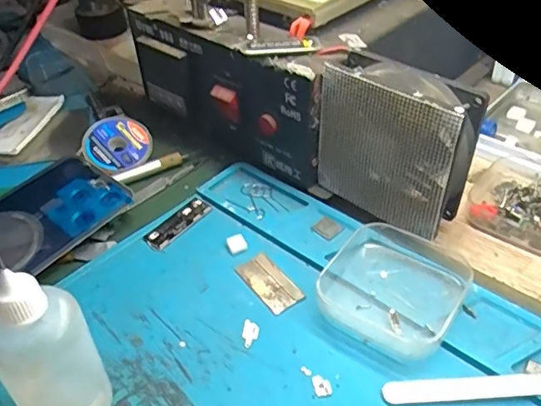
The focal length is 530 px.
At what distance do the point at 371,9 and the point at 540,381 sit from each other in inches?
9.12

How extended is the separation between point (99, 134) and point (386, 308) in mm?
227

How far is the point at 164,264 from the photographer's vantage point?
11.54 inches

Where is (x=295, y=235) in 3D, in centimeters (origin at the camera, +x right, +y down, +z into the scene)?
(1.4, 1.9, 30.0)

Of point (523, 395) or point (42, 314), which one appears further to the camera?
point (523, 395)

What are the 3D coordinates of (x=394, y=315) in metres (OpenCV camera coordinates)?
(0.059, 0.054, 0.252)

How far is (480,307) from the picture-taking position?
257 mm

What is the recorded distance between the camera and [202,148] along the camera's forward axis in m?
0.371

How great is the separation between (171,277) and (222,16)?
0.162 m

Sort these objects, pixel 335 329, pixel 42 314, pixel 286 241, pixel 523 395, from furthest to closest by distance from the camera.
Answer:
pixel 286 241 → pixel 335 329 → pixel 523 395 → pixel 42 314

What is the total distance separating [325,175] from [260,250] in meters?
0.063

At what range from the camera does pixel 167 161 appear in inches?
14.18

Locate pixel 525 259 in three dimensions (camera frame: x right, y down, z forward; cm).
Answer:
(13.9, 3.1, 28.8)

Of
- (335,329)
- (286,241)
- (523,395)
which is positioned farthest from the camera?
(286,241)

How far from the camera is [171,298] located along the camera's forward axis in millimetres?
274

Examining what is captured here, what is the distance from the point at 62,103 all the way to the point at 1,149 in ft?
0.208

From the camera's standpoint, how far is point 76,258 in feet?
0.990

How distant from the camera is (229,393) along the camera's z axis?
233 mm

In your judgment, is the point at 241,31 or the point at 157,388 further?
the point at 241,31

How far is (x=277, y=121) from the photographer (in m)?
0.304

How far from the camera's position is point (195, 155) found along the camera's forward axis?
0.368 meters

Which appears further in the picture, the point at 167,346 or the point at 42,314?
the point at 167,346

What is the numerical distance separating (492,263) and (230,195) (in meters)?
0.157
